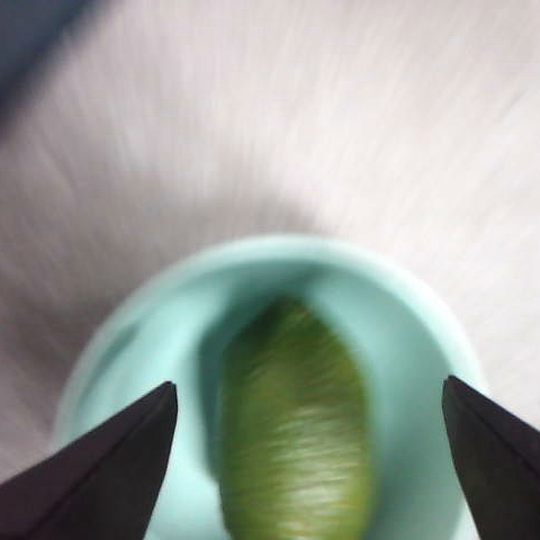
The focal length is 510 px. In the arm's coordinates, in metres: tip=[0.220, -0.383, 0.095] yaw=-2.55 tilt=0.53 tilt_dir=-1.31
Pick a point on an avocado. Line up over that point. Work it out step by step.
Avocado: pixel (295, 438)
Going straight down, the gripper lands at: (297, 384)
Offset right in the image ≈ -0.001 m
Offset up in the image ≈ -0.015 m
Image right, in the arm's axes = (cos(yaw), sin(yaw)) = (cos(-2.55), sin(-2.55)) = (-0.830, -0.558)
Image up, in the arm's axes = (-sin(yaw), cos(yaw)) = (0.558, -0.830)
Move = offset right × image right + offset up × image up = -0.001 × (-0.830, -0.558) + (-0.015) × (0.558, -0.830) = (-0.008, 0.013) m
New position = tip + move = (0.220, -0.383) + (-0.008, 0.013) = (0.212, -0.370) m
Length of the move = √((-0.008)² + 0.013²) = 0.015 m
Lined up already (within 0.02 m)? 0.015 < 0.02, so yes
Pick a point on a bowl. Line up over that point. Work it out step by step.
Bowl: pixel (281, 246)
Going straight down, the gripper lands at: (297, 384)
Offset right in the image ≈ -0.006 m
Offset up in the image ≈ 0.040 m
Image right, in the arm's axes = (cos(yaw), sin(yaw)) = (cos(-2.55), sin(-2.55)) = (-0.830, -0.558)
Image up, in the arm's axes = (-sin(yaw), cos(yaw)) = (0.558, -0.830)
Move = offset right × image right + offset up × image up = -0.006 × (-0.830, -0.558) + 0.040 × (0.558, -0.830) = (0.027, -0.030) m
New position = tip + move = (0.220, -0.383) + (0.027, -0.030) = (0.247, -0.413) m
Length of the move = √(0.027² + (-0.030)²) = 0.040 m
Lined up already (within 0.02 m)? 0.040 ≥ 0.02, so no
